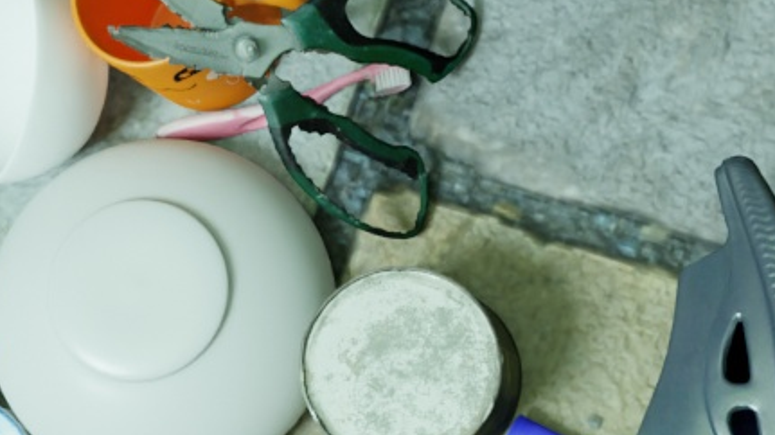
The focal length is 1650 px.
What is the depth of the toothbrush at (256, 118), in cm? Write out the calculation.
Edges: (157, 137), (407, 71)
Actual span across the line of sight ~ 13.0 cm
Apparent span = sqrt((407 - 157)**2 + (137 - 71)**2) = 259 px
Depth = focal length * actual span / apparent span = 1650 * 13.0 / 259 = 82.8 cm
